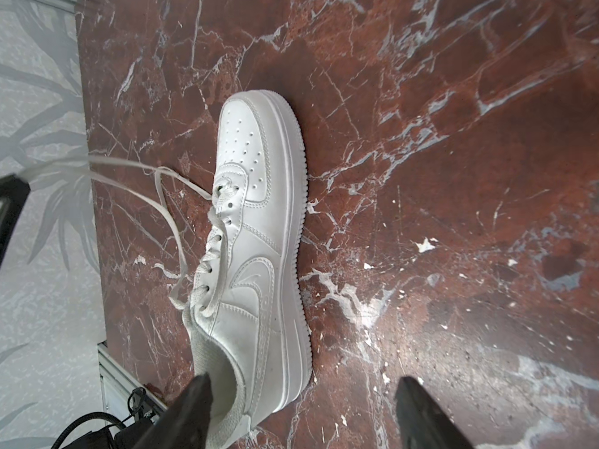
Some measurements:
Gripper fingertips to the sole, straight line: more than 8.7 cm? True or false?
True
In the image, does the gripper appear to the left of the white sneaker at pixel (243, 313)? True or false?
False
